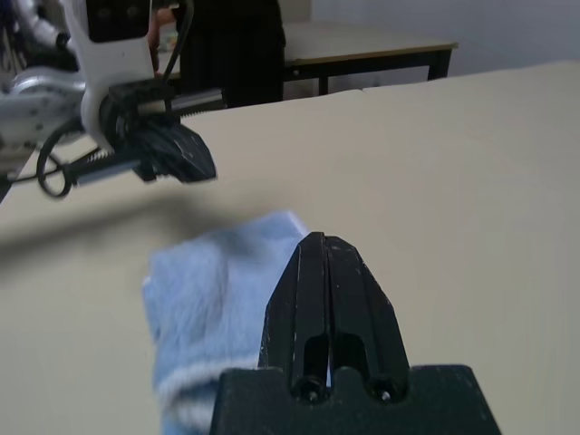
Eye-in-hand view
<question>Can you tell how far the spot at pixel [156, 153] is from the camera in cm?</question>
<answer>24.3</answer>
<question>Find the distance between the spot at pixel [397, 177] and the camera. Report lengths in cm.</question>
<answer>39.9</answer>
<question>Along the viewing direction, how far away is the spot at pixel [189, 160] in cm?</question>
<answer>22.4</answer>
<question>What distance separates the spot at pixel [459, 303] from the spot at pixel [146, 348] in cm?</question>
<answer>20.2</answer>
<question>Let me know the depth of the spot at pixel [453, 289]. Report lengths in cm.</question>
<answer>24.7</answer>
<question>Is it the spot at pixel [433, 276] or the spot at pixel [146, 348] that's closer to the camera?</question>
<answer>spot at pixel [146, 348]</answer>
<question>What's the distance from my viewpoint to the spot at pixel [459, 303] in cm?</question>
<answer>23.6</answer>
